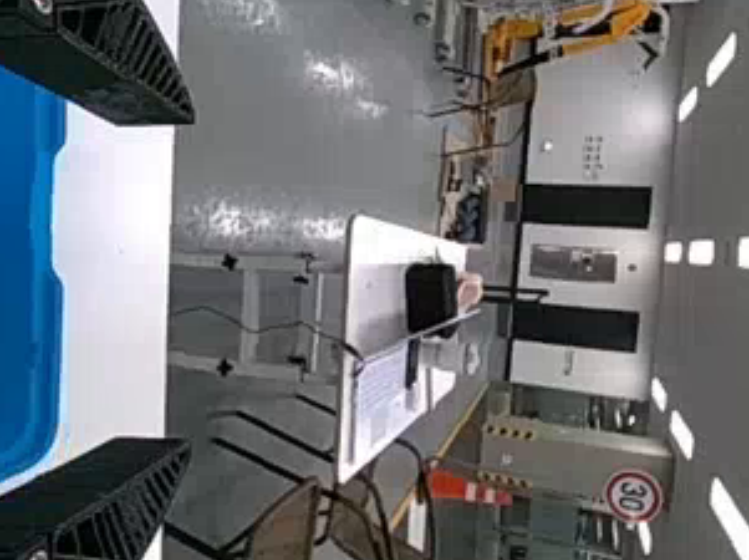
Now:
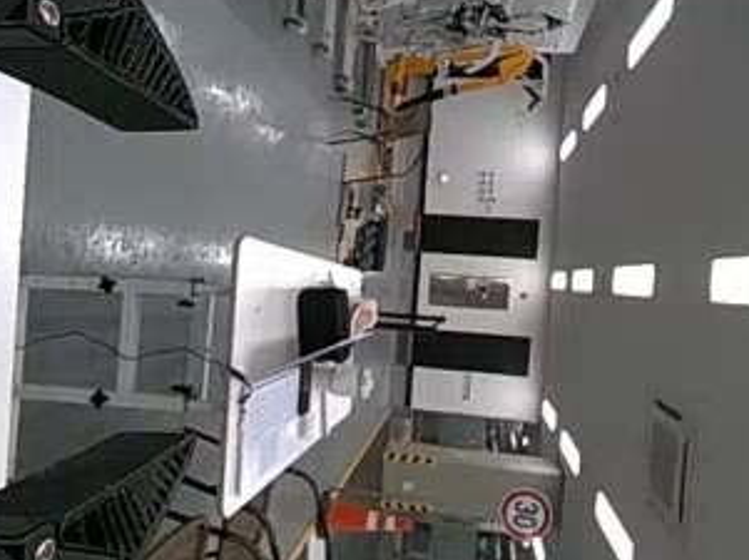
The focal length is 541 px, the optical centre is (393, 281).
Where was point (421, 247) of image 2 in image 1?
[523, 218]
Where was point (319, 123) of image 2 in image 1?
[421, 95]
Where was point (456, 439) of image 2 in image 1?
[556, 414]
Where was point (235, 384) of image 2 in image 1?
[348, 358]
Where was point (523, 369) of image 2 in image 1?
[631, 345]
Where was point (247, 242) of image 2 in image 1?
[359, 221]
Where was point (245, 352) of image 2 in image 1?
[358, 328]
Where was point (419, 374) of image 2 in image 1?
[518, 347]
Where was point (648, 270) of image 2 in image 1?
out of view
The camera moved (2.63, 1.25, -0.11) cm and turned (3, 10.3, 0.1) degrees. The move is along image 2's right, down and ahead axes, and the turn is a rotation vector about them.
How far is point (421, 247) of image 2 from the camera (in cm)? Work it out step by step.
In image 1: (523, 218)
Lens distortion: small
With the camera's turn undone = (523, 218) rotated by (-3, -10.3, -0.1) degrees = (423, 248)
Disparity in x = 423 - 421 = 2 px, too small to triangulate
Estimated depth ~ 990.1 cm
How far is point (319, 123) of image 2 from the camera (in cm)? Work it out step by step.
In image 1: (421, 95)
Lens distortion: small
With the camera's turn undone = (421, 95) rotated by (-3, -10.3, -0.1) degrees = (323, 125)
Disparity in x = 323 - 319 = 4 px, too small to triangulate
Estimated depth ~ 387.7 cm
